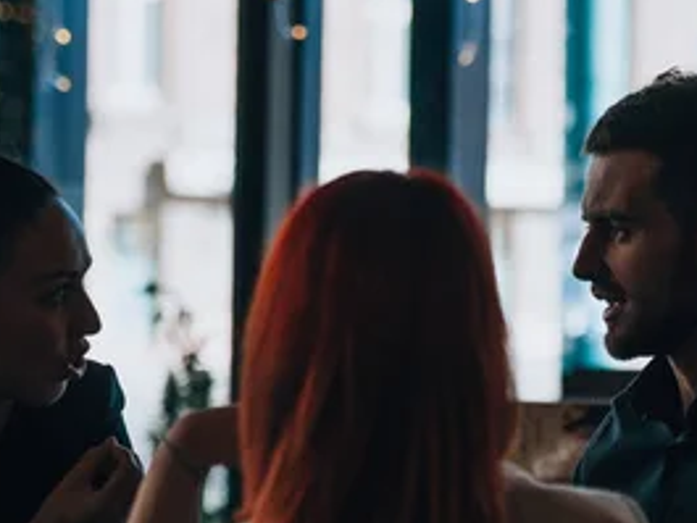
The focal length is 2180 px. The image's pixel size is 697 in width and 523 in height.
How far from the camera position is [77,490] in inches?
93.3

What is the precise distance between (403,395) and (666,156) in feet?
2.65

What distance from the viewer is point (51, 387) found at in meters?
2.46

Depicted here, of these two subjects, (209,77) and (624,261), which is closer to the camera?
(624,261)

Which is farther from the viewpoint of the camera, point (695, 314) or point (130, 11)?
point (130, 11)

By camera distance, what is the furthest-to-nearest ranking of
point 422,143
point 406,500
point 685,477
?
point 422,143
point 685,477
point 406,500

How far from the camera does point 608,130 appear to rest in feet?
7.65

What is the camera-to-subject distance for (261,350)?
1.59 m

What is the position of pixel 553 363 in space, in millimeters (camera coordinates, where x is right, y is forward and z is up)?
(422, 4476, -211)

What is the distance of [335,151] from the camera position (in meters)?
4.68

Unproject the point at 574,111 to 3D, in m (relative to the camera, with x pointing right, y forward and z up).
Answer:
(0.46, 4.46, 0.30)

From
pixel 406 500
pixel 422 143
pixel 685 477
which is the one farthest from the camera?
pixel 422 143

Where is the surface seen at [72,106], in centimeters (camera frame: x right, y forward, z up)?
(-62, 494, 35)

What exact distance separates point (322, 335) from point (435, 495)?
14 cm

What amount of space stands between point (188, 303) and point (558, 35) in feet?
3.31

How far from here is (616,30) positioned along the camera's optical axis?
4.43m

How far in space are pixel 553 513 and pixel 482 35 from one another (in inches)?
119

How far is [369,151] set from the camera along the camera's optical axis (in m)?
4.67

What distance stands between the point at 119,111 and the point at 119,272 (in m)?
0.36

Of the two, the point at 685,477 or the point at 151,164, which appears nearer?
the point at 685,477

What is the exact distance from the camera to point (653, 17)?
4397mm

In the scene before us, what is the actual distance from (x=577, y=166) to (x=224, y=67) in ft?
2.73

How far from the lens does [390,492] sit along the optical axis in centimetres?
156
